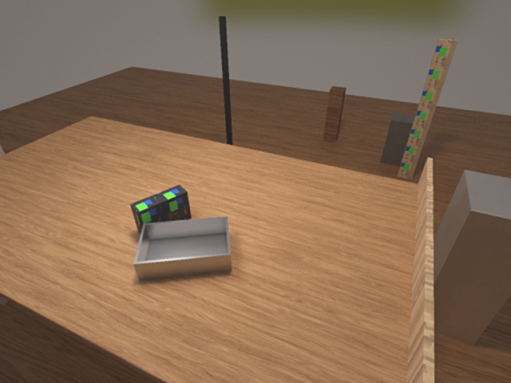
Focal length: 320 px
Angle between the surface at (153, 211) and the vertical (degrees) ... 1
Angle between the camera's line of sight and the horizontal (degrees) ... 35
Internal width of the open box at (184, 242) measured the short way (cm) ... 16.4
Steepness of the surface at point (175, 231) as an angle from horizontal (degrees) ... 90
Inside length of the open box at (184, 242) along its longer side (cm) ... 26.8
